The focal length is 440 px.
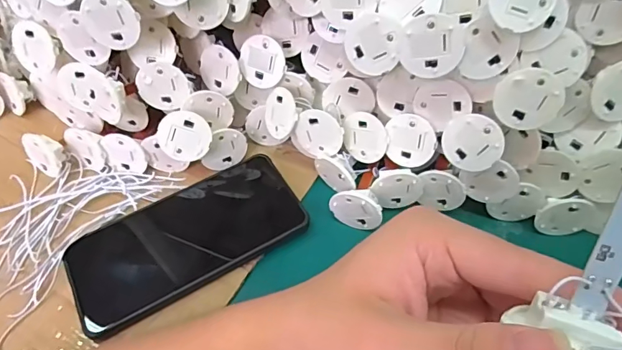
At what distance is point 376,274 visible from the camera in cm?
16.4

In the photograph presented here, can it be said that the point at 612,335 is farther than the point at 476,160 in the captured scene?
No

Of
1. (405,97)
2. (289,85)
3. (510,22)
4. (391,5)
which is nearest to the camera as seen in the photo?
(510,22)

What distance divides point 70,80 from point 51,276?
145mm

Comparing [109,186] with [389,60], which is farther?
[109,186]

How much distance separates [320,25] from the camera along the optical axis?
1.033 feet

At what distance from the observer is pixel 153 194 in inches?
13.44

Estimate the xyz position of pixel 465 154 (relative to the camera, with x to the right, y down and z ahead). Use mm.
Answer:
(104, -14, 296)

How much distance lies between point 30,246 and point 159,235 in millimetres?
831

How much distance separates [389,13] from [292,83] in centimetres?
9.6

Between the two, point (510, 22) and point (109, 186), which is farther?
point (109, 186)

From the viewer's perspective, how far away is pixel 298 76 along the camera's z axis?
338 millimetres

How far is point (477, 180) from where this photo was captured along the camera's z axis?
1.025 ft

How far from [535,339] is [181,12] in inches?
11.37

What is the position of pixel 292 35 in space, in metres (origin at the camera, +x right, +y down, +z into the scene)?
(-0.014, -0.107, 0.337)

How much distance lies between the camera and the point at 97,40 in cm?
30.8

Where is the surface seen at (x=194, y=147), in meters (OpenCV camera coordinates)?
(-0.088, -0.021, 0.332)

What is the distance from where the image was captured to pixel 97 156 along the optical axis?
35.2cm

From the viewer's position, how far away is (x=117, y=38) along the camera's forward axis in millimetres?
302

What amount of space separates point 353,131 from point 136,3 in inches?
7.05

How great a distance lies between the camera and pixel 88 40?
0.31 metres

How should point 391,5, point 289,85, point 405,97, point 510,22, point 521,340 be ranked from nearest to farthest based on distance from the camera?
1. point 521,340
2. point 510,22
3. point 391,5
4. point 405,97
5. point 289,85

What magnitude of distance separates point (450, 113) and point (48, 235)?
11.87 inches
